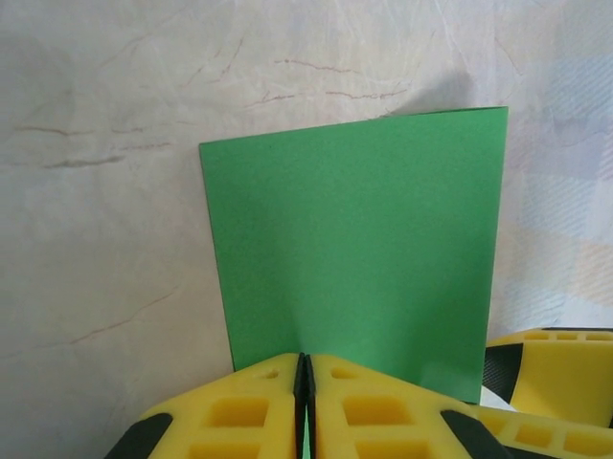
Q: how far till the fingertips are even with the green paper at (354,229)
[cm] Format: JSON
A: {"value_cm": 1.6}
Q: Estimate how far the green paper at (354,229) sits to the left or right of the gripper tips. [cm] Format: JSON Positive means left.
A: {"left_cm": -1.3}
Q: How far do you have to raise or lower the gripper, in its own frame, to point straight at the green paper at (354,229)? [cm] Format: JSON Positive means up.
A: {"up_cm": 3.2}
